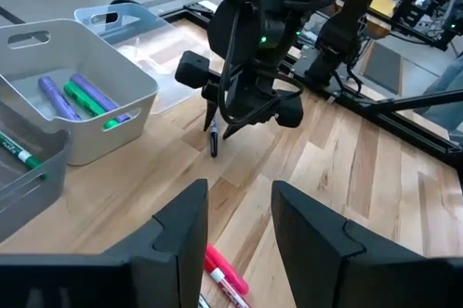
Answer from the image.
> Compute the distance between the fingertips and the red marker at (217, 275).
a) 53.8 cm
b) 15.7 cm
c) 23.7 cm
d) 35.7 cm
c)
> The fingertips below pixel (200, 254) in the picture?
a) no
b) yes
a)
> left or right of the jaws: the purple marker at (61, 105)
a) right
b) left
b)
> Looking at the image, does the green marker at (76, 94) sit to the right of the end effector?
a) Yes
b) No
b)
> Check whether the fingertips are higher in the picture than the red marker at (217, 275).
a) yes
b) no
a)
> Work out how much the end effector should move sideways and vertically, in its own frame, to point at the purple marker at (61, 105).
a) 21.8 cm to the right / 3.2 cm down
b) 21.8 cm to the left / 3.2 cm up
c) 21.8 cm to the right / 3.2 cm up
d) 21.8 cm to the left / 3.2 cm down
d)
